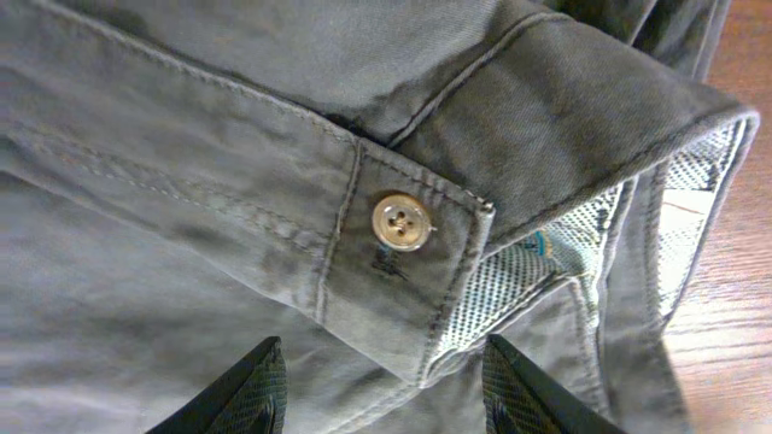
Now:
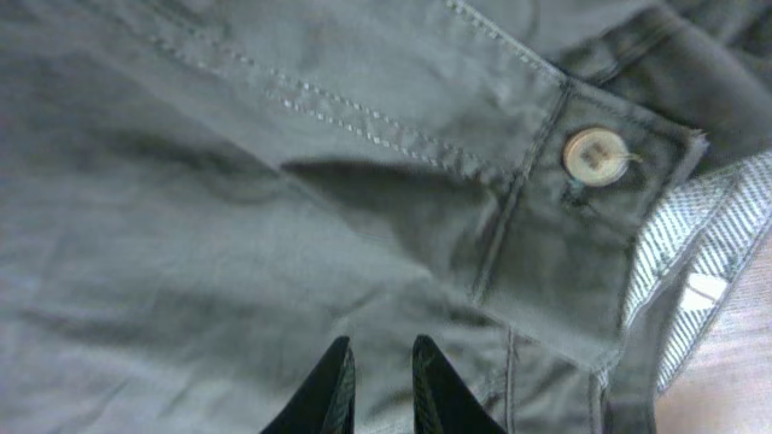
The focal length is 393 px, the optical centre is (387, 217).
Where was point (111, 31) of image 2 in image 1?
out of view
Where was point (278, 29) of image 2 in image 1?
out of view
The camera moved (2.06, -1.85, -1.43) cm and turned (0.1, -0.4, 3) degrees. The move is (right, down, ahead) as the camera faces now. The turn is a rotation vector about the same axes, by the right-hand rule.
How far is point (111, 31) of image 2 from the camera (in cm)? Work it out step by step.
In image 1: out of view, so can't triangulate
Depth ≈ 15.7 cm
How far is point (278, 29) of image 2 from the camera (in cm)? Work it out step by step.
In image 1: out of view, so can't triangulate
Depth ≈ 16.3 cm
